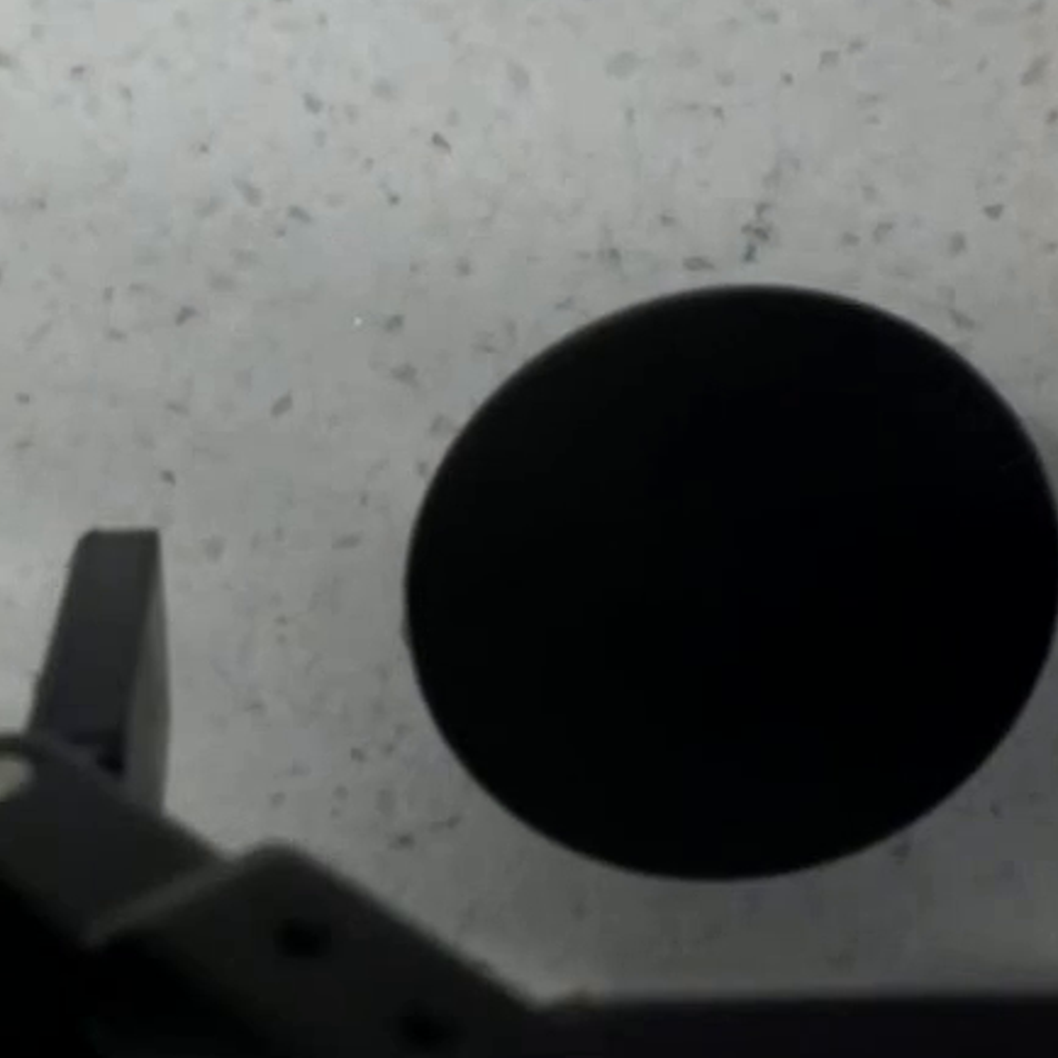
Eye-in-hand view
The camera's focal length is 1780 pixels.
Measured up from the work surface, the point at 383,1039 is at 14.4 cm.
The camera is 21.3 cm above the work surface.
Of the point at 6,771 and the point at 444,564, the point at 444,564 is lower.
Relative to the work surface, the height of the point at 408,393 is 0.0 cm.
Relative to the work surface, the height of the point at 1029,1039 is 13.9 cm.
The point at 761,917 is 0.0 cm above the work surface.
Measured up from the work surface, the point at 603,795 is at 6.7 cm.
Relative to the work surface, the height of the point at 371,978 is 13.9 cm.
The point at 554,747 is 6.7 cm above the work surface.
